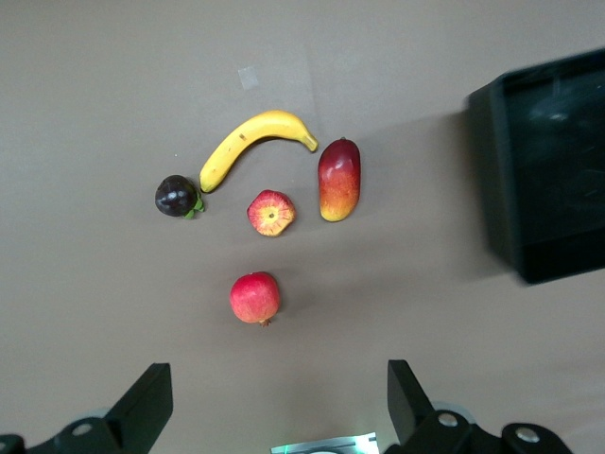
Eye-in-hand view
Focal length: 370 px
Q: In this wrist camera shot, should the banana @ (271, 123) be moved to the right or to the left to line up with the gripper?
A: Right.
Q: the spot where the dark-red-and-yellow mango @ (338, 169) is: what camera-relative move (left/right, up/down, forward/back) gets the banana @ (271, 123) there?
A: Right 96 millimetres, down 69 millimetres and back 8 millimetres.
